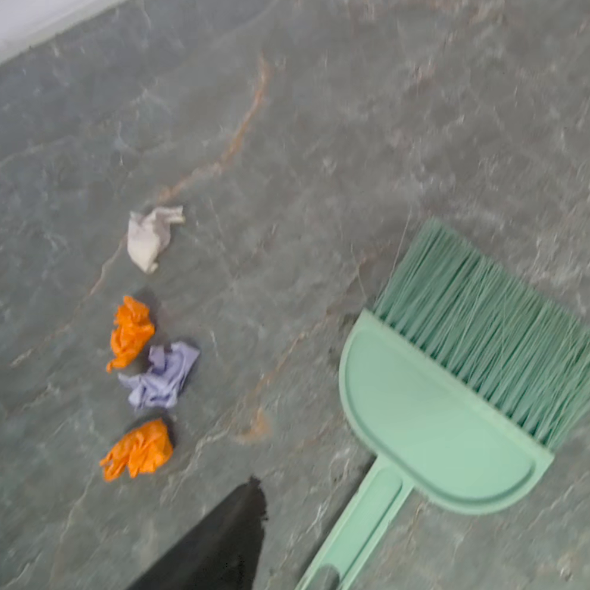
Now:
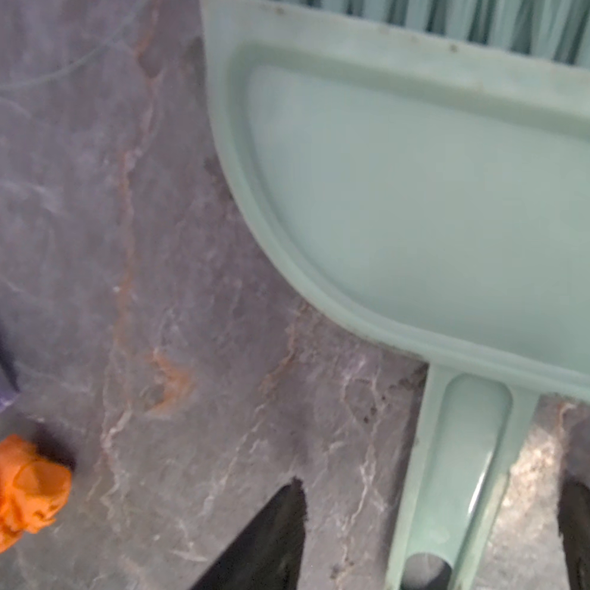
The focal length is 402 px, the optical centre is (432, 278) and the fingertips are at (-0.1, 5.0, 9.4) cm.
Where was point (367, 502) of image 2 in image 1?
[312, 528]
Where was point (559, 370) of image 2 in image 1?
[423, 480]
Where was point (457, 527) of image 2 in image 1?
[351, 554]
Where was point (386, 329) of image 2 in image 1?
[367, 436]
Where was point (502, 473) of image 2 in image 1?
[384, 526]
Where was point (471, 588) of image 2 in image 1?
out of view
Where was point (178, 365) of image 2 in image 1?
[265, 419]
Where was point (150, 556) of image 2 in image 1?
[168, 526]
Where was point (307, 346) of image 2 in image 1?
[327, 434]
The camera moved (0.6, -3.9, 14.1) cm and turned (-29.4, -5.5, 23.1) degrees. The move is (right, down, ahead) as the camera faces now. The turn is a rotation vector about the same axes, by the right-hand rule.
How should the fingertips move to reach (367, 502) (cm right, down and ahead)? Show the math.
Match in image 1: (312, 528)
Lens distortion: small
Without the rotation = (312, 528) rotated by (29.4, 5.5, -23.1) degrees = (420, 312)
Shift in y = 312 - 502 = -190 px
Pixels from centre = 312 - 278 = 34 px
Depth = (focal length * move down - pixels from centre * move ahead) / shift = (402 * (-3.9) - 34 * 14.1) / (-190) = (-1567.8 - 479.4) / (-190) = -2047.2 / (-190) = 10.8 cm
Right of the camera: about -1.8 cm
Down from the camera: about 5.7 cm
Offset = (right, down, depth) - fingertips = (-1.8, 5.7, 10.8) - (-0.1, 5.0, 9.4) = (-1.7, 0.7, 1.4) cm
If I closed now, would that point be between the fingertips? maybe
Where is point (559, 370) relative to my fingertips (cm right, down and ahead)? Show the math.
Match in image 1: (423, 480)
Lens distortion: small, but non-square pixels can throw off triangulation
Depth: about 7.9 cm
Right of the camera = (x - centre x) * depth / focal length = (559 - 432) * 7.9 / 402 = 2.5 cm
Down from the camera = (y - centre y) * depth / focal length = (370 - 278) * 7.9 / 402 = 1.8 cm
Offset = (right, down, depth) - fingertips = (2.5, 1.8, 7.9) - (-0.1, 5.0, 9.4) = (2.6, -3.2, -1.5) cm
If I closed now, would that point be between the fingertips? no
